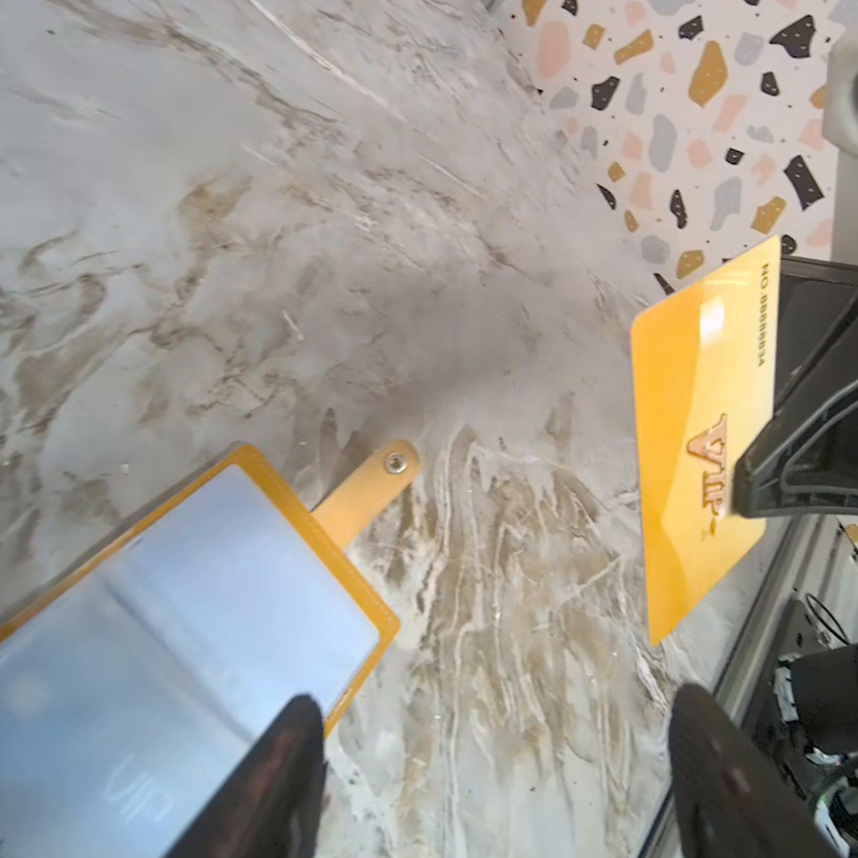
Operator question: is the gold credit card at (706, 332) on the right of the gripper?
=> Yes
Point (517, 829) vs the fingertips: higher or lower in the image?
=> Lower
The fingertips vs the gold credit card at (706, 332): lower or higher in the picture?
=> Lower
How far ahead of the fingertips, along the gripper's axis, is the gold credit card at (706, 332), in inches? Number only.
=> 2.3
